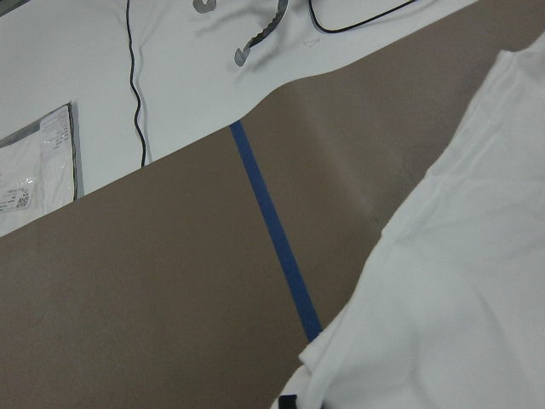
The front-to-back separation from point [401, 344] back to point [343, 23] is 31.1 centimetres.
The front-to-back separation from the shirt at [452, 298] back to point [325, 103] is 10.6 centimetres.
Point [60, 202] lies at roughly 53.3 centimetres from the camera.
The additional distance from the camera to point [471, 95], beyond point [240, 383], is 4.3 centimetres.
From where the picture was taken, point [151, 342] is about 26.8 centimetres away.
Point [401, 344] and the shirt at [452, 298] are 3.8 centimetres apart.
